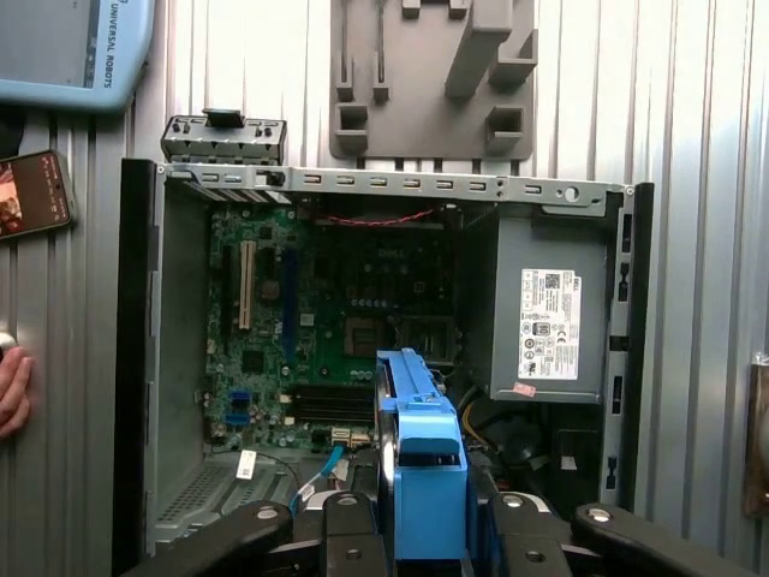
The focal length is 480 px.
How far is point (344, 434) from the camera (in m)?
0.47
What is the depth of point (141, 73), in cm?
48.1
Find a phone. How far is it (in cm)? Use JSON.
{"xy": [30, 194], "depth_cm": 47.2}
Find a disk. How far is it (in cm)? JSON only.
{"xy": [421, 457], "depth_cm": 13.8}
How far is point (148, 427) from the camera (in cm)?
32.2
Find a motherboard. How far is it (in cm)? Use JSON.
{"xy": [338, 313], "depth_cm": 47.1}
